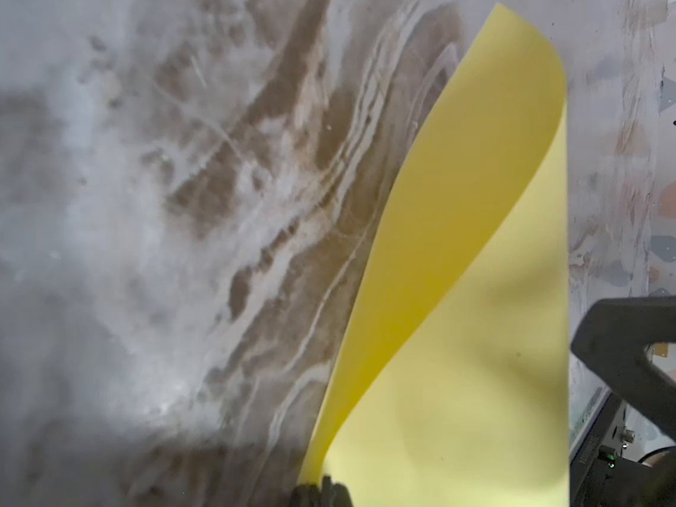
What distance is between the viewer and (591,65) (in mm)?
240

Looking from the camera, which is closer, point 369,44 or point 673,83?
point 369,44

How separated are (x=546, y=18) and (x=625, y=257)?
0.25 m

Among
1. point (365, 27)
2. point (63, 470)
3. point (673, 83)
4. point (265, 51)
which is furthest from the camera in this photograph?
point (673, 83)

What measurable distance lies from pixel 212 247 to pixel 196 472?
0.04 metres

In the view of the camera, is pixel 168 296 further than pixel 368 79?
No

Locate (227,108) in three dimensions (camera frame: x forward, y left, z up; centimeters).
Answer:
(7.5, 2.1, 2.5)

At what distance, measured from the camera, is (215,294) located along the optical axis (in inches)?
2.95

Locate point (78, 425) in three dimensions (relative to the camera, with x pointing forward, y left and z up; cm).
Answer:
(5.9, 4.0, -2.5)

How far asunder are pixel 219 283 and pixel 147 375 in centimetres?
2.0

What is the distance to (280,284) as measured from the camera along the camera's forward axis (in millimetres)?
86

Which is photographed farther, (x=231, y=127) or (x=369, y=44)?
(x=369, y=44)

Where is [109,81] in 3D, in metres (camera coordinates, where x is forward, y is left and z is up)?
(0.061, 0.035, 0.024)

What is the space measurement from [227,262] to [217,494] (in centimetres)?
4.4

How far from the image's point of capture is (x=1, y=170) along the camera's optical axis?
51mm

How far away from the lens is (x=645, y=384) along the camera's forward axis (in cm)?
10.3

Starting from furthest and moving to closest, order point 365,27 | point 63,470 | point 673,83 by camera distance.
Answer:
point 673,83, point 365,27, point 63,470

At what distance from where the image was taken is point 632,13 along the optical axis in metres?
0.31

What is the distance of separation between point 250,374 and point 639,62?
15.98 inches

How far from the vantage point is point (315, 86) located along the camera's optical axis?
0.09 meters

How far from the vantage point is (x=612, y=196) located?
30.1cm

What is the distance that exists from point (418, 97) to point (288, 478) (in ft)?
0.33

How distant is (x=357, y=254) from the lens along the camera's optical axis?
10.4 cm
